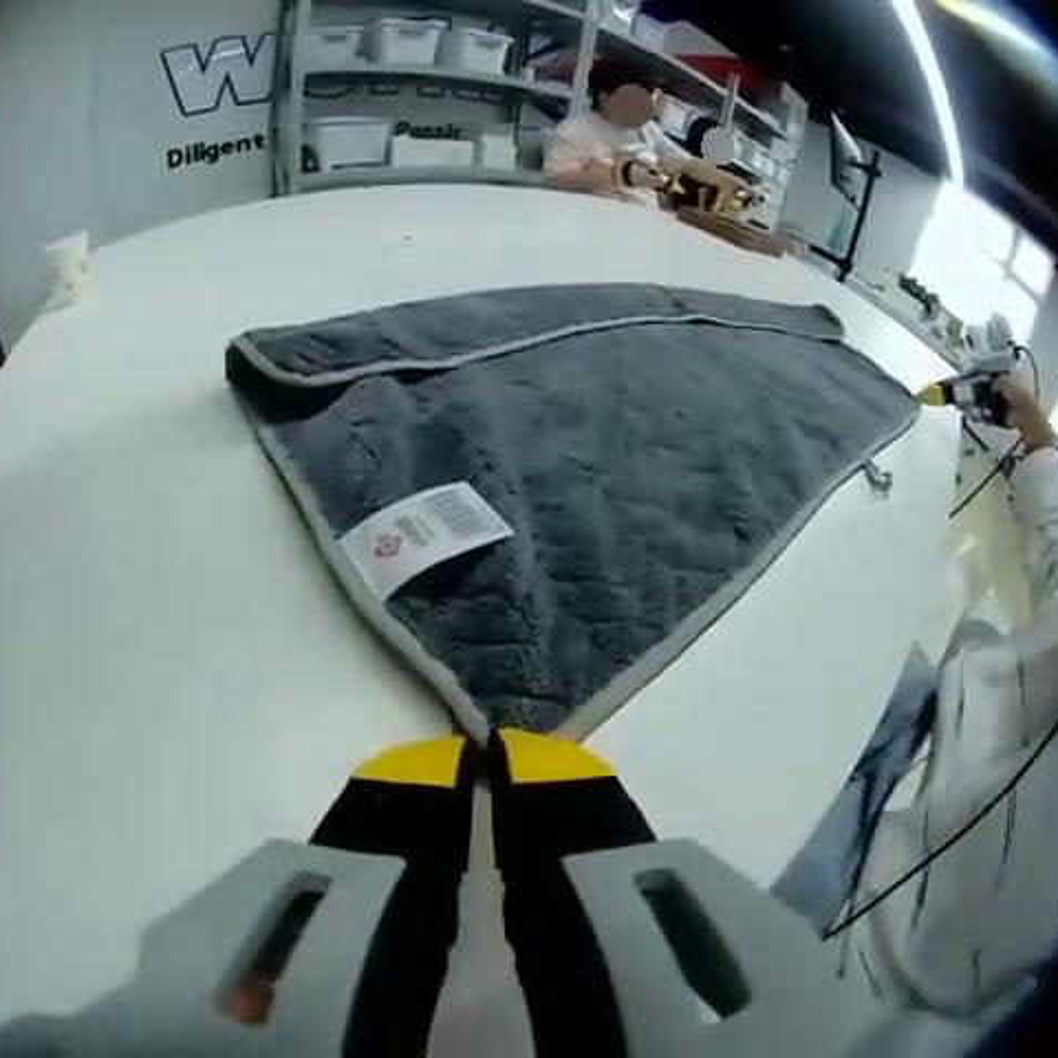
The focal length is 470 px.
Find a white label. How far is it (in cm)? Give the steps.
Location: (426, 536)
Edges: (356, 569), (486, 502)
Size in the image = √((486 - 356)² + (569 - 502)²) = 146 px
True size ≈ 5.1 cm
Depth = focal length · true size / size in the image = 470 · 5.1 / 146 = 16.4 cm
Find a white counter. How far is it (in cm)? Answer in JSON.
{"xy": [117, 596], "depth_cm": 13.9}
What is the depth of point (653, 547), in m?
0.176
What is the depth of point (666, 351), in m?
0.309
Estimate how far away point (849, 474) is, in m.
0.245
